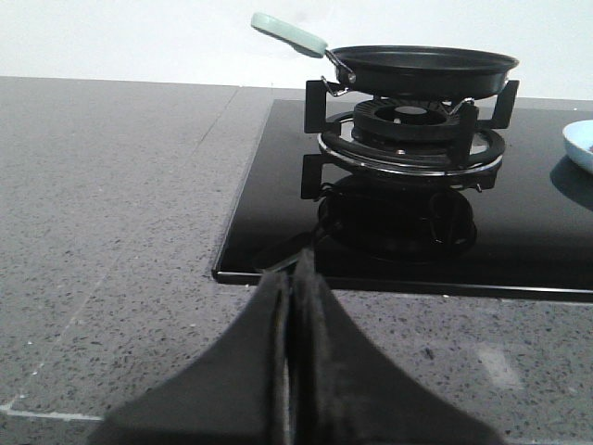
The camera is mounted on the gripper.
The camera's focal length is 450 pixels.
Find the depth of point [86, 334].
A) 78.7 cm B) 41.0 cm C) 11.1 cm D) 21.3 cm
D) 21.3 cm
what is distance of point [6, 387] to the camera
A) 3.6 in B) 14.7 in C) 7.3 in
C) 7.3 in
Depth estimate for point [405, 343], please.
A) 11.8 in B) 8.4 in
B) 8.4 in
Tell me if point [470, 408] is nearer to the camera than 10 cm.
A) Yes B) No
B) No
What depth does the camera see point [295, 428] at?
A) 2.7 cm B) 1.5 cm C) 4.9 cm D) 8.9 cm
D) 8.9 cm
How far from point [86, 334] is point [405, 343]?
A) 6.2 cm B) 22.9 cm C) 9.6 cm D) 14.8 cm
D) 14.8 cm
